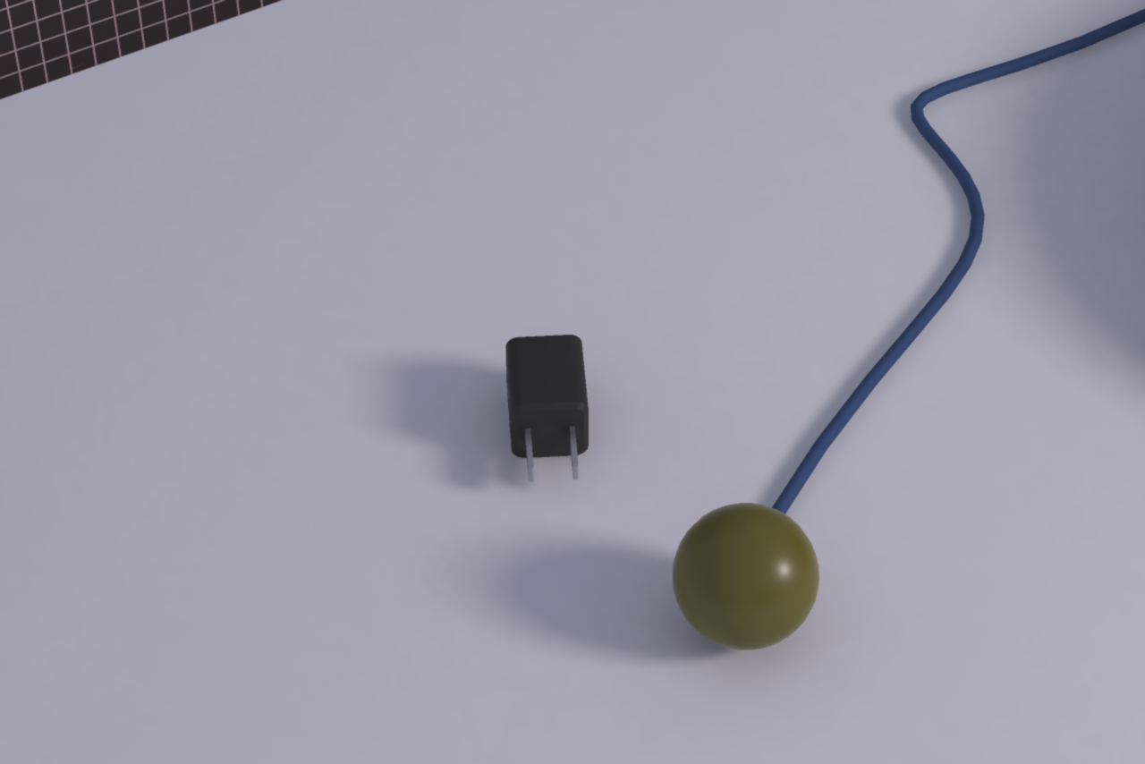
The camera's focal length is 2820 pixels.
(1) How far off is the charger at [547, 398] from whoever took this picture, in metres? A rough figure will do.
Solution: about 0.81 meters
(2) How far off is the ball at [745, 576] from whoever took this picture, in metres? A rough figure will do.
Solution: about 0.74 meters
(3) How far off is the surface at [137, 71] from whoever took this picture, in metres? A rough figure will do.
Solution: about 0.94 meters
